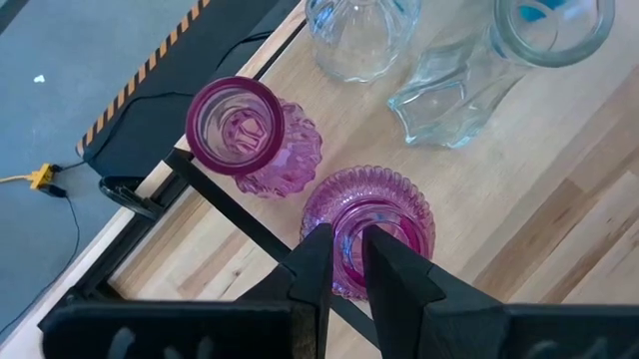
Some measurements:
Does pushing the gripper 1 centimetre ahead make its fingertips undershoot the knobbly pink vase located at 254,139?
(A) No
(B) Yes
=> B
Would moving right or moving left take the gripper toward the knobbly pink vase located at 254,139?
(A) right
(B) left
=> B
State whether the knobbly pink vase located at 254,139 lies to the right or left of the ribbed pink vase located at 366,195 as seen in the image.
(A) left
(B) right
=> A
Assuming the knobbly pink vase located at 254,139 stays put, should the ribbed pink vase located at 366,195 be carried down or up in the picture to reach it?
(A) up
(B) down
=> A
